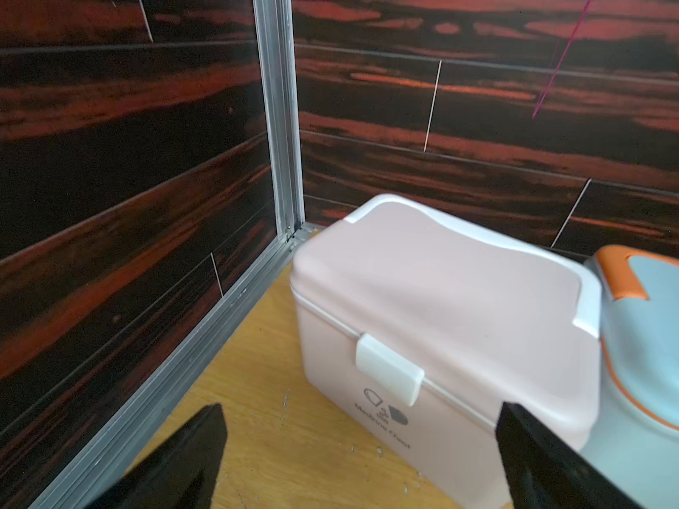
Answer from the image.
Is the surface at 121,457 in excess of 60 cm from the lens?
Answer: No.
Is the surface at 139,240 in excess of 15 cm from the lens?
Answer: Yes.
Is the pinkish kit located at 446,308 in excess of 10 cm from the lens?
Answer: Yes.
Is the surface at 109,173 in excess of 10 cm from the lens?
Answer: Yes.
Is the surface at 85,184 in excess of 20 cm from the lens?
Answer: Yes.
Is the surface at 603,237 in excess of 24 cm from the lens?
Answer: Yes.
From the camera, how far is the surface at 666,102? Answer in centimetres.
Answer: Close to 29.6 cm.
